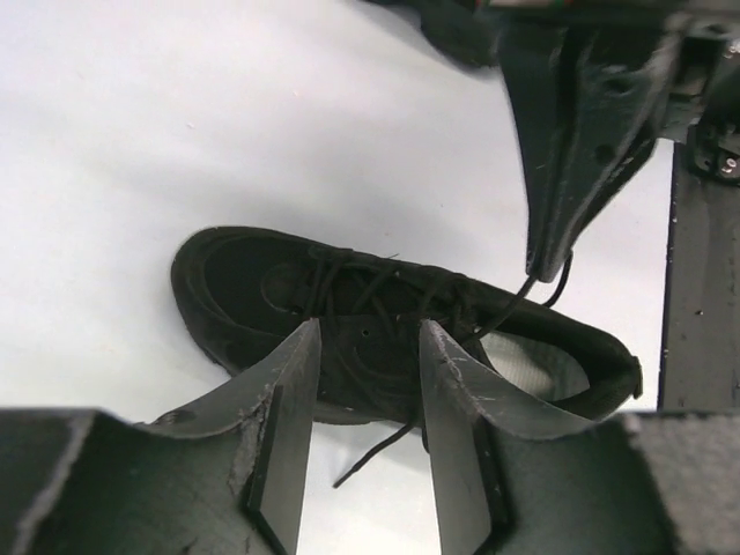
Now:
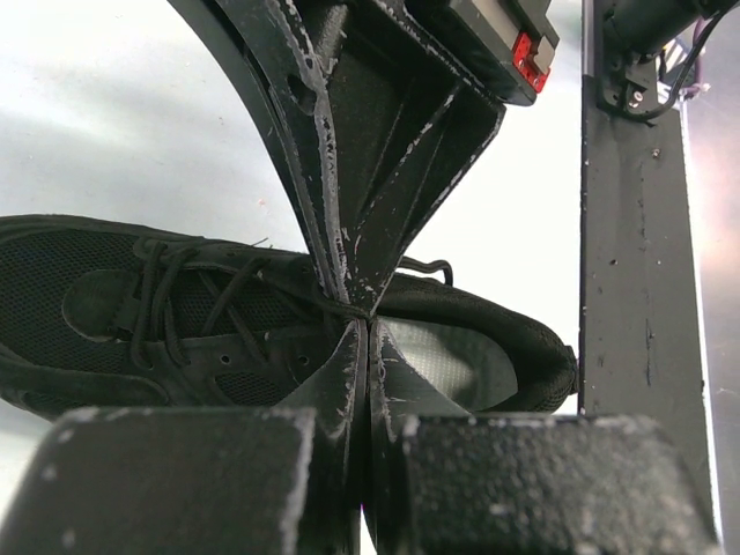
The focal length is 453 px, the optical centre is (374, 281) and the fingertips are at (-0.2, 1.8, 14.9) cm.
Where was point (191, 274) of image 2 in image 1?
[347, 271]
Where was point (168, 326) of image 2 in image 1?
[328, 306]
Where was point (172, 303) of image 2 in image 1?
[333, 290]
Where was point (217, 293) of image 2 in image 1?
[365, 285]
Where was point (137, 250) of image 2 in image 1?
[311, 253]
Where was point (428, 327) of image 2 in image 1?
[515, 339]
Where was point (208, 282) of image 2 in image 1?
[359, 278]
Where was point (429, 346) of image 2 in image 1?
[516, 355]
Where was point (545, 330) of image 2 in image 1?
[614, 341]
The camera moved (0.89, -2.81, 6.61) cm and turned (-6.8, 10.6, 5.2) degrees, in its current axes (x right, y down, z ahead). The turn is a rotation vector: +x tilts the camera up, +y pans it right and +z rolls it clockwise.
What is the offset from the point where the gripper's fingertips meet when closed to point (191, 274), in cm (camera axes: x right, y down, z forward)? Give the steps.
In image 1: (347, 271)
Lens distortion: small
With the camera's turn undone = (347, 271) rotated by (6.8, -10.6, -5.2) degrees = (257, 222)
Disparity in x = 257 - 191 = 66 px
Pixels from centre = 257 - 374 = -117 px
Depth = (focal length × move right - pixels from centre × move ahead) / disparity = (453 × 0.89 - (-117) × 6.61) / 66 = (403.17 - (-773.37)) / 66 = 1176.54 / 66 = 17.8 cm
Right of the camera = (x - centre x) × depth / focal length = (191 - 374) × 17.8 / 453 = -7.2 cm
Down from the camera = (y - centre y) × depth / focal length = (274 - 281) × 17.8 / 453 = -0.3 cm
From the fingertips = (right, down, depth) - fingertips = (-7.2, -0.3, 17.8) - (-0.2, 1.8, 14.9) = (-7.0, -2.1, 2.9) cm
Between the fingers? no
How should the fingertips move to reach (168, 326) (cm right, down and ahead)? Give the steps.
In image 1: (328, 306)
Lens distortion: small
With the camera's turn undone = (328, 306) rotated by (6.8, -10.6, -5.2) degrees = (241, 260)
Disparity in x = 241 - 168 = 73 px
Pixels from centre = 241 - 374 = -133 px
Depth = (focal length × move right - pixels from centre × move ahead) / disparity = (453 × 0.89 - (-133) × 6.61) / 73 = (403.17 - (-879.13)) / 73 = 1282.3 / 73 = 17.6 cm
Right of the camera = (x - centre x) × depth / focal length = (168 - 374) × 17.6 / 453 = -8.0 cm
Down from the camera = (y - centre y) × depth / focal length = (326 - 281) × 17.6 / 453 = 1.7 cm
From the fingertips = (right, down, depth) - fingertips = (-8.0, 1.7, 17.6) - (-0.2, 1.8, 14.9) = (-7.8, -0.1, 2.7) cm
Between the fingers? no
